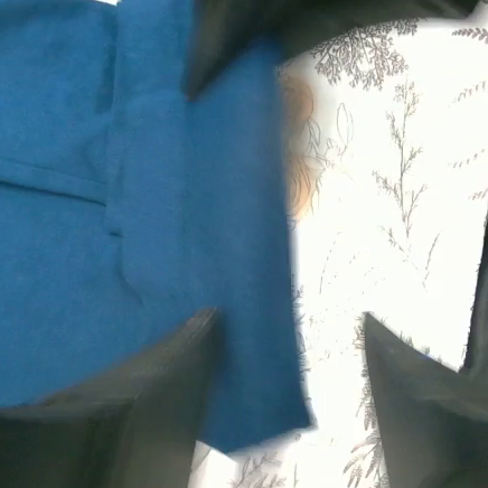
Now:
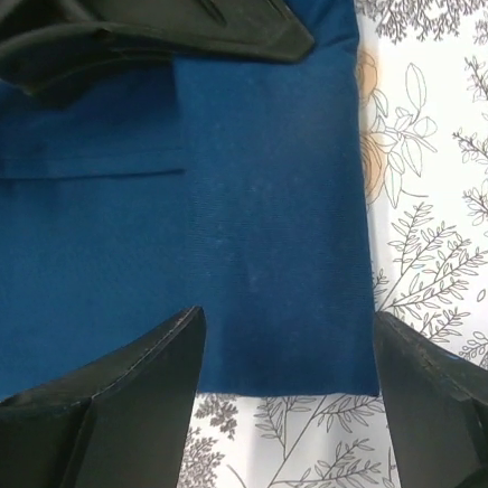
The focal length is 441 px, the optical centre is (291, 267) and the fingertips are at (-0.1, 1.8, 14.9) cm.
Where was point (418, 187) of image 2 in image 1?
[338, 211]
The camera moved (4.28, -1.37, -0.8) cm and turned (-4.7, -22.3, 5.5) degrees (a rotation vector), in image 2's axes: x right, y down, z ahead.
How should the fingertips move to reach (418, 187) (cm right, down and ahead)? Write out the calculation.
In image 1: (338, 211)
Lens distortion: small
With the camera's turn undone = (338, 211) rotated by (4.7, 22.3, -5.5) degrees = (523, 150)
Shift in x = 523 - 418 = 105 px
Pixels from centre = 523 - 291 = 232 px
Depth = (focal length * move right - pixels from centre * move ahead) / shift = (441 * 4.28 - 232 * (-0.8)) / 105 = (1887.48 - (-185.6)) / 105 = 2073.08 / 105 = 19.7 cm
Right of the camera = (x - centre x) * depth / focal length = (418 - 291) * 19.7 / 441 = 5.7 cm
Down from the camera = (y - centre y) * depth / focal length = (187 - 267) * 19.7 / 441 = -3.6 cm
From the fingertips = (right, down, depth) - fingertips = (5.7, -3.6, 19.7) - (-0.1, 1.8, 14.9) = (5.8, -5.4, 4.8) cm
Would closing now pinch that exact spot? no
